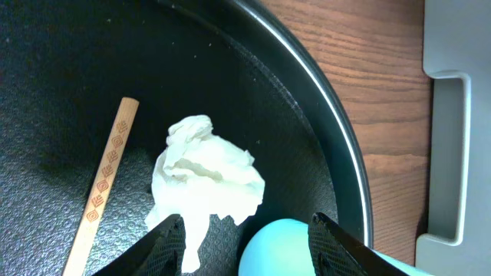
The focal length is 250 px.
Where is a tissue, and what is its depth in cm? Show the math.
Location: (207, 181)
Edge pixels: (154, 227), (236, 147)
Size in pixels = √((236 − 154)² + (227 − 147)²) = 115 px
Actual size ≈ 5.3 cm
Depth = focal length × actual size ÷ size in pixels = 250 × 5.3 ÷ 115 = 11.5 cm
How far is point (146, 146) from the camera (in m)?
0.127
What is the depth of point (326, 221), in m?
0.081
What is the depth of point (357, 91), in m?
0.197
